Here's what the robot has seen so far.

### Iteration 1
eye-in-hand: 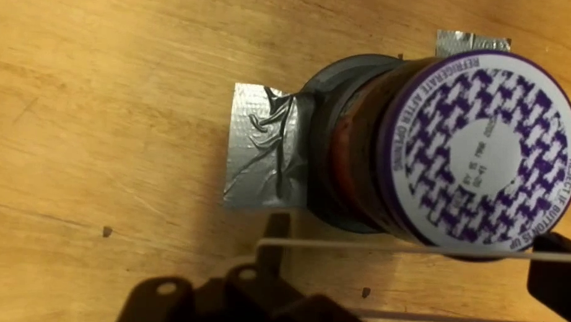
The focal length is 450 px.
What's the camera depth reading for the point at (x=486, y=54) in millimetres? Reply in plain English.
Approximately 131 millimeters.
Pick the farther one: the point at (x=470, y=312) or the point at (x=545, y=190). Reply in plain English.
I'd go with the point at (x=470, y=312).
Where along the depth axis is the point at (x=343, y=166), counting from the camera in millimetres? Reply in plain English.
185 millimeters.
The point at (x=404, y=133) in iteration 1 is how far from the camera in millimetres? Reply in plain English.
Its depth is about 132 millimeters.

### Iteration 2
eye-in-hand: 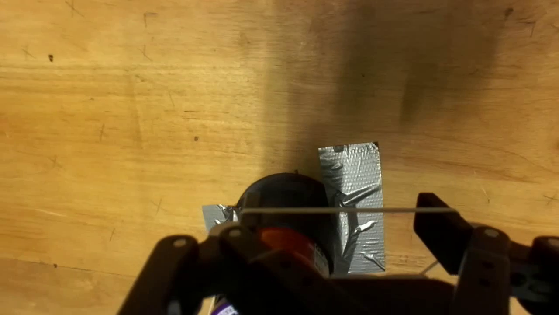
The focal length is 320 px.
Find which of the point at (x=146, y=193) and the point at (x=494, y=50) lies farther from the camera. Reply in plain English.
The point at (x=146, y=193), by depth.
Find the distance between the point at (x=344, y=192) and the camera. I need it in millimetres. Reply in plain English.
That's 278 millimeters.
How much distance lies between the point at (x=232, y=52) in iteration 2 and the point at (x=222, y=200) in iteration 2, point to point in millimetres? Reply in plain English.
Best guess: 133 millimeters.

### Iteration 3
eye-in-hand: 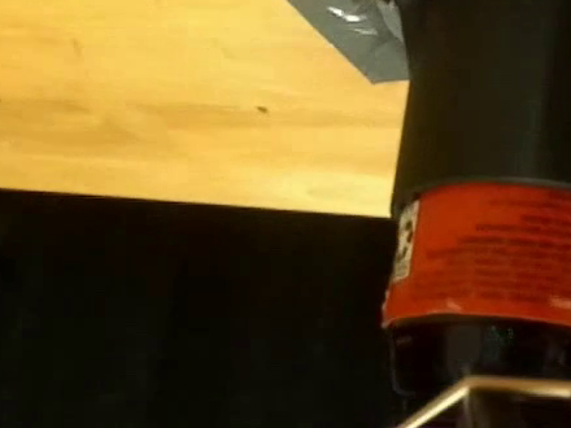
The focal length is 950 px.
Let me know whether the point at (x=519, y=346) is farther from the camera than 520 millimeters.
no
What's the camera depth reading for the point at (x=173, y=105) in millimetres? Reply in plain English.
Estimated at 421 millimeters.
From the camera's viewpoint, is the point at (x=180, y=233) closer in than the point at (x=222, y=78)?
no

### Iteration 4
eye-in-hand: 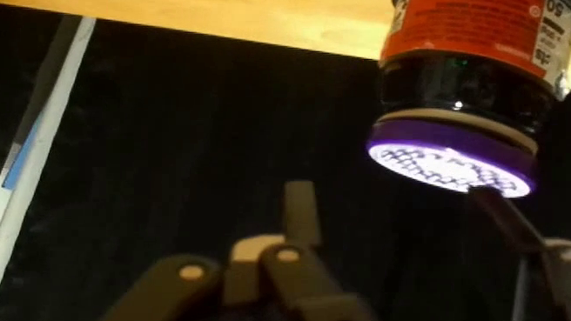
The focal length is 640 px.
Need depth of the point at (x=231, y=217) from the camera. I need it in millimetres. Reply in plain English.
That's 734 millimeters.
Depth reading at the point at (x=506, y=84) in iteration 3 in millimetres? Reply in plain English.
Roughly 238 millimeters from the viewpoint.
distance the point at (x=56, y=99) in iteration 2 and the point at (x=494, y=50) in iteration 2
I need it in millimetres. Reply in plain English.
Roughly 360 millimeters.
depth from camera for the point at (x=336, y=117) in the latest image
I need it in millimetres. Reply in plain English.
Approximately 712 millimeters.
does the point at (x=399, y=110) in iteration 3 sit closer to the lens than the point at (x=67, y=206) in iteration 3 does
yes
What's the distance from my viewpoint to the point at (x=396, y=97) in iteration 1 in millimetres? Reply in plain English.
Around 139 millimeters.
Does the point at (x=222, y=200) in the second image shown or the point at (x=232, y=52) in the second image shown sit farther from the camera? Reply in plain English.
It's the point at (x=222, y=200) in the second image shown.
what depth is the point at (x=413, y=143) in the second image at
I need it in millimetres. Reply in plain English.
Close to 256 millimeters.
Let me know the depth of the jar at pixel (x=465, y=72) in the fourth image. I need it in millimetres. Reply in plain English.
About 232 millimeters from the camera.
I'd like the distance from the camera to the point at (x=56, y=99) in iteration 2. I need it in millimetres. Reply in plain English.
About 291 millimeters.
